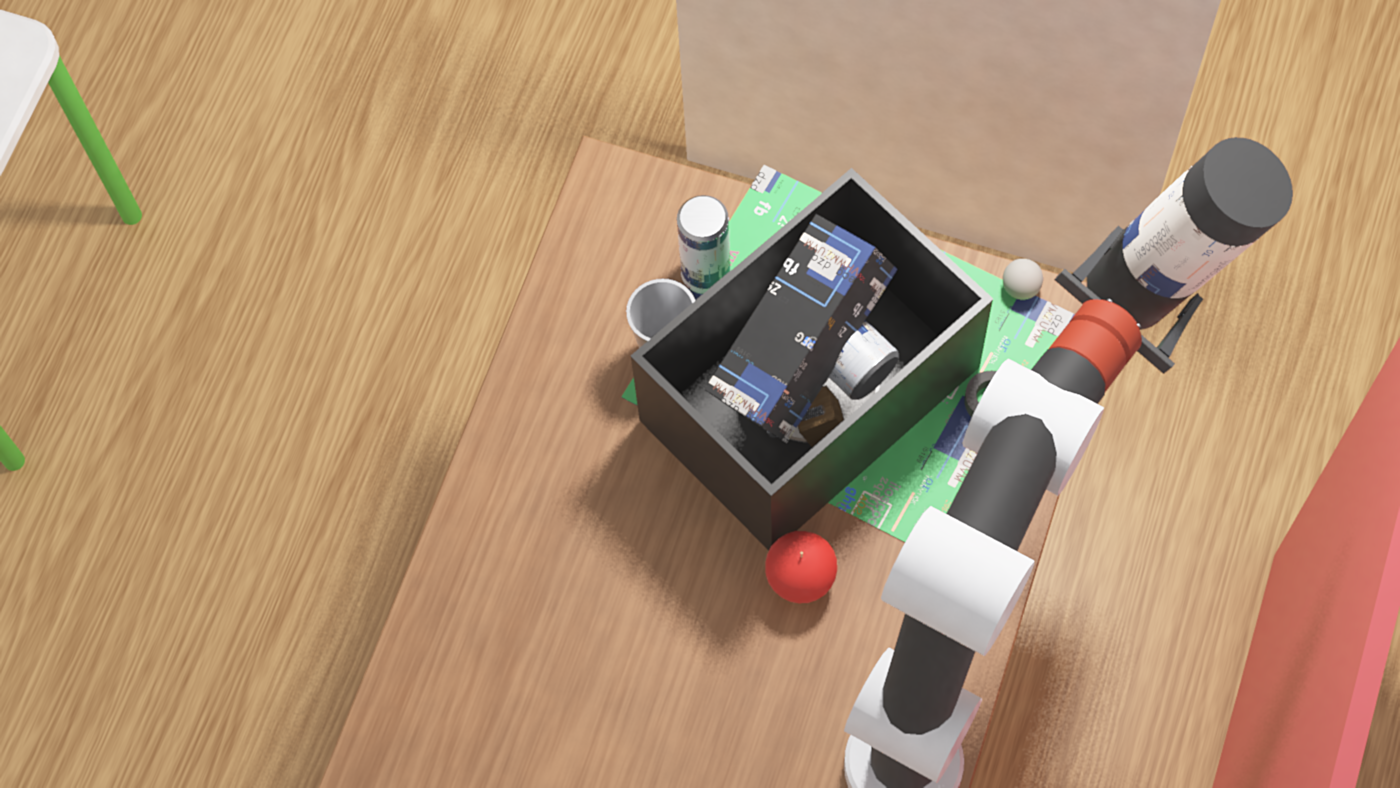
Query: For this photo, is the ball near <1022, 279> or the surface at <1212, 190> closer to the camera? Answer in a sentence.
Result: I'd say the surface at <1212, 190>.
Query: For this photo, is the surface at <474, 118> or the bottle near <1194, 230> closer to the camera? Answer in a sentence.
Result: I'd say the bottle near <1194, 230>.
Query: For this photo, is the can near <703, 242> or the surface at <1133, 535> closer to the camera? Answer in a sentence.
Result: I'd say the can near <703, 242>.
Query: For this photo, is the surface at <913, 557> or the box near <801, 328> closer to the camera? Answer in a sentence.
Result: I'd say the surface at <913, 557>.
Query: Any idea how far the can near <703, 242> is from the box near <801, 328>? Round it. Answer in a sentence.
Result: The distance is about 0.2 metres.
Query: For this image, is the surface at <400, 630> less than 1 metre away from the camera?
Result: no
